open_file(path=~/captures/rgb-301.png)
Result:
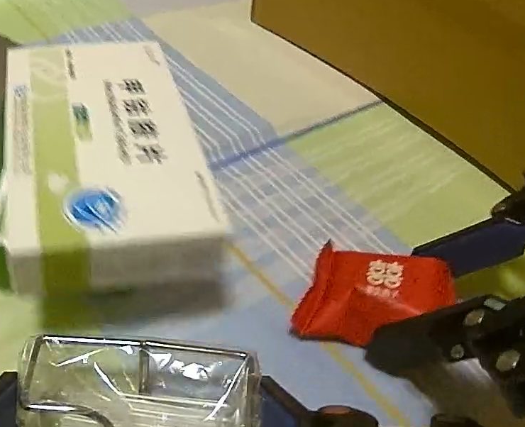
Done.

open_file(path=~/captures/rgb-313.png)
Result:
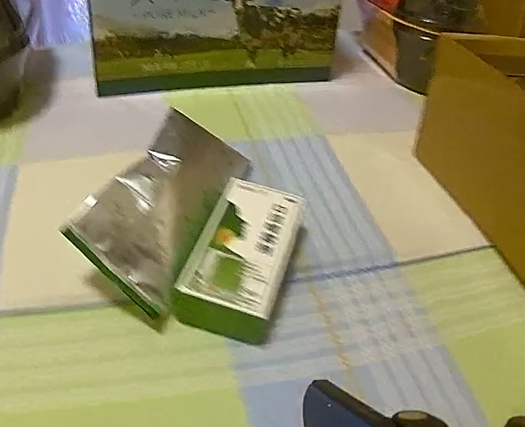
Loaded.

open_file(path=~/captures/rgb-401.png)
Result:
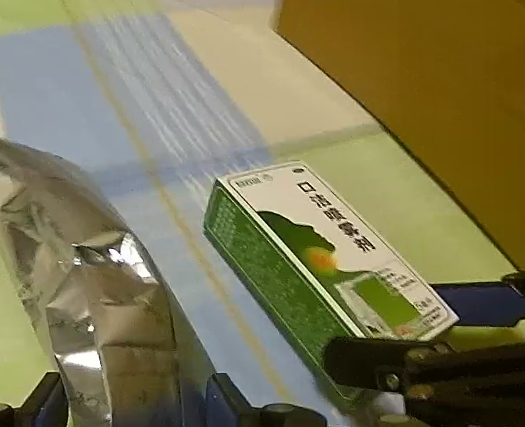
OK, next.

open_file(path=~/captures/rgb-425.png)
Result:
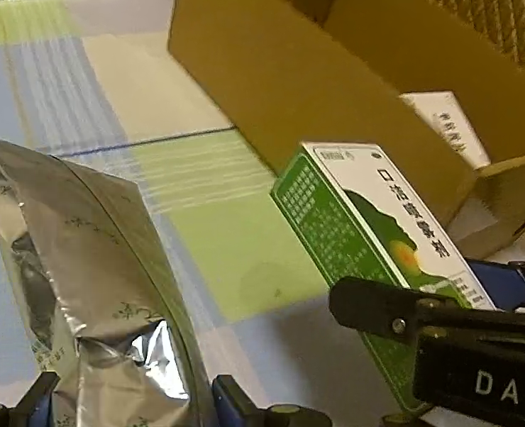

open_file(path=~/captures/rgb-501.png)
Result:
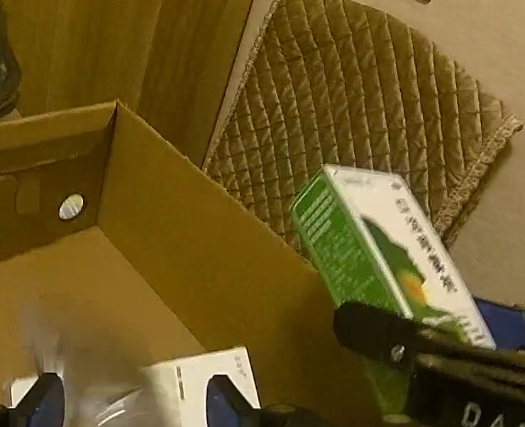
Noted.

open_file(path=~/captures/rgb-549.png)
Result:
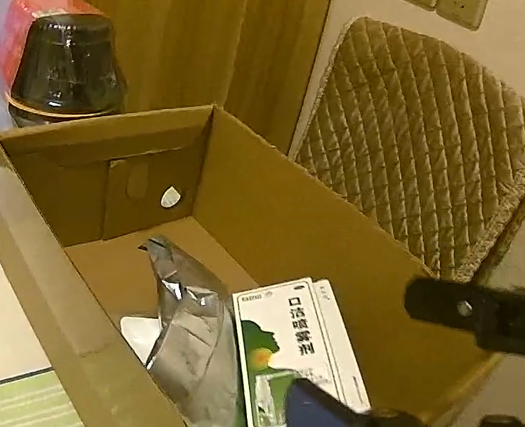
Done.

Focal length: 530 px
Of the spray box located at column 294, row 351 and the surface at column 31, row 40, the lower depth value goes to the spray box located at column 294, row 351.
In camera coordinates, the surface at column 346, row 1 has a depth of 93.2 centimetres.
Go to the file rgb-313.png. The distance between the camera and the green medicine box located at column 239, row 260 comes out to 33.2 centimetres.
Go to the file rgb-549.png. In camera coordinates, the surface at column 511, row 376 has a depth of 80.5 centimetres.
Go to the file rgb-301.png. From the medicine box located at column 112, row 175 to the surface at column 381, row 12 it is 23.0 centimetres.
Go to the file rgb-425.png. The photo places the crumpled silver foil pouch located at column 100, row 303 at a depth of 11.4 centimetres.
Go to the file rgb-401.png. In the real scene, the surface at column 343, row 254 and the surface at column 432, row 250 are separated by 10.1 centimetres, point to point.
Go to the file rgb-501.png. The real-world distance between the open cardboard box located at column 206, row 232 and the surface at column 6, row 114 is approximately 22.6 centimetres.
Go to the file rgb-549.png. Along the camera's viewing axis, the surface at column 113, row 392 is 25.8 centimetres out.
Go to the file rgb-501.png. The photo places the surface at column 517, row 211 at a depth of 67.8 centimetres.
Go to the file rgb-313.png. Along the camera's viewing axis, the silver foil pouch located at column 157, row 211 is 33.5 centimetres out.
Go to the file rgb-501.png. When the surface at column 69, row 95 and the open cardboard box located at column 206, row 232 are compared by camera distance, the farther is the surface at column 69, row 95.
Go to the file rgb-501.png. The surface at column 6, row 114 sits 43.3 centimetres from the camera.
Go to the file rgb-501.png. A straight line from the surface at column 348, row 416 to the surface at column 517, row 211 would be 48.9 centimetres long.
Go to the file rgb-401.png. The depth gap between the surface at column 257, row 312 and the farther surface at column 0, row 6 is 13.2 centimetres.
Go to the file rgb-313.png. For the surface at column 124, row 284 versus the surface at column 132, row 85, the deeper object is the surface at column 132, row 85.
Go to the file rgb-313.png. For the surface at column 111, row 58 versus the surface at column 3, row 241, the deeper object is the surface at column 111, row 58.
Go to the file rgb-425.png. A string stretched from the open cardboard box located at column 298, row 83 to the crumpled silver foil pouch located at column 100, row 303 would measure 28.8 centimetres.
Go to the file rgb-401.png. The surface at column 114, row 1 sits 40.4 centimetres from the camera.
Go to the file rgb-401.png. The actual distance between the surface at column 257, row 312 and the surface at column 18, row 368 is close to 10.7 centimetres.
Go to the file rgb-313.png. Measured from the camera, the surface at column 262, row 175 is 45.7 centimetres away.
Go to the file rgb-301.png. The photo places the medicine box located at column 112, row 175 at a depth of 17.2 centimetres.
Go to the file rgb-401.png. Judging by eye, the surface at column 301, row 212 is 23.4 centimetres from the camera.
